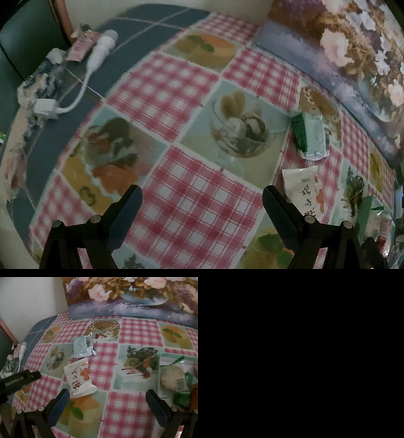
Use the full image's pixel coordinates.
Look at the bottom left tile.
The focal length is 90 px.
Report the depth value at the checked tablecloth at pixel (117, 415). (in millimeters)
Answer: Estimated at 140 millimeters.
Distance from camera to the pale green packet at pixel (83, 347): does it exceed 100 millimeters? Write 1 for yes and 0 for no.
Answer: 1
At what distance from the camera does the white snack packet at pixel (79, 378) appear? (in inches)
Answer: Maybe 7.1 inches.
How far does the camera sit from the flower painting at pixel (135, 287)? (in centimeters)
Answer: 21.8 centimeters from the camera.
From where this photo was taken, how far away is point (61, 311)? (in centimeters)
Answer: 47.8 centimeters.
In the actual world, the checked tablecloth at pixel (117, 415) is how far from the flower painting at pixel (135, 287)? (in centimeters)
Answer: approx 35.6 centimeters
